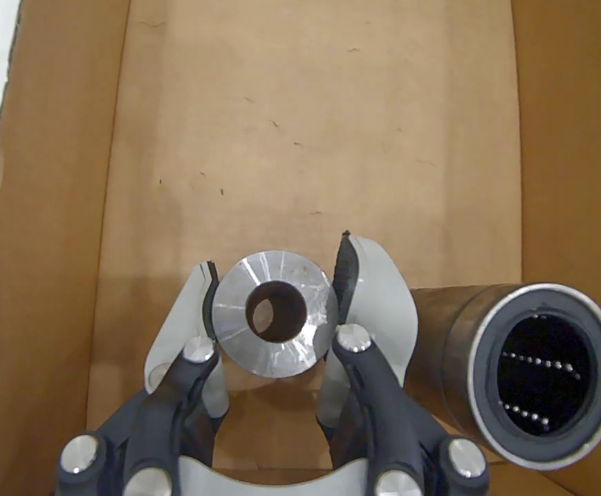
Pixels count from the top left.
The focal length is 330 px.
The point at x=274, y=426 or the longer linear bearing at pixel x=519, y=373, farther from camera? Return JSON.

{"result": "point at x=274, y=426"}

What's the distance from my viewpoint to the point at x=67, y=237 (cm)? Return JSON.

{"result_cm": 11.2}

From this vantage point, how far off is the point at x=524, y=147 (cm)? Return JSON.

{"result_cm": 17.5}

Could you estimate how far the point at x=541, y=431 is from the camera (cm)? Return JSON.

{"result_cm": 8.9}

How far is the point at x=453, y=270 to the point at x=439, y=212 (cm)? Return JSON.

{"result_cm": 2.9}

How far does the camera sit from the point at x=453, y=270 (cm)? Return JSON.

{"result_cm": 16.3}

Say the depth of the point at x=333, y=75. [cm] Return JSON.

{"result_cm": 16.6}

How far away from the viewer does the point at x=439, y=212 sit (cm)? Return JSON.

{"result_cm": 16.5}

